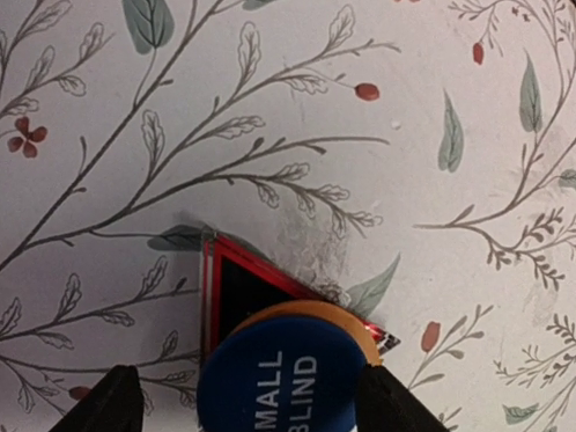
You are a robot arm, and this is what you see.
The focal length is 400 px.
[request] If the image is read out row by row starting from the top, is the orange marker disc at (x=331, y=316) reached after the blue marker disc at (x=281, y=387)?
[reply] No.
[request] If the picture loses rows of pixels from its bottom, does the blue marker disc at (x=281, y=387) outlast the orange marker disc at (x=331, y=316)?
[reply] No.
